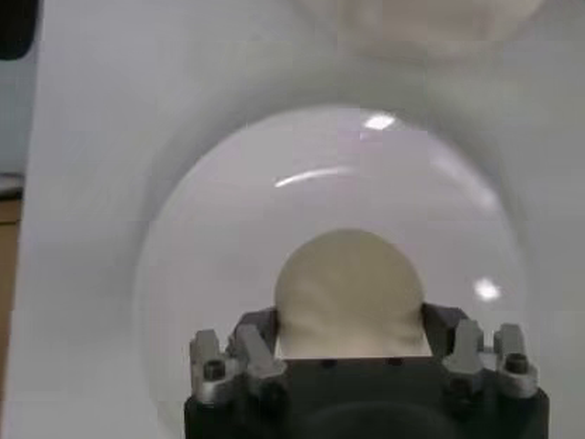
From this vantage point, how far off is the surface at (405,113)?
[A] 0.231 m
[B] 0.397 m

[B] 0.397 m

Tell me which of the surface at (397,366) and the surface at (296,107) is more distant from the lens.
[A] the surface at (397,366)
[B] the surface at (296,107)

[B] the surface at (296,107)

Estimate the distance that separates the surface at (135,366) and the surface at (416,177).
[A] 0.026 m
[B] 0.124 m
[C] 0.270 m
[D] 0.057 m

[C] 0.270 m

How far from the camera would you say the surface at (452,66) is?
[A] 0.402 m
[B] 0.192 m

[A] 0.402 m

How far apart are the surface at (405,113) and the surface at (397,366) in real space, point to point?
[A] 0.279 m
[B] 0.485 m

[A] 0.279 m

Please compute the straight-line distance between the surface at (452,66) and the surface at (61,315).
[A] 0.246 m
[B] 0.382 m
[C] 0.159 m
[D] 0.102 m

[B] 0.382 m

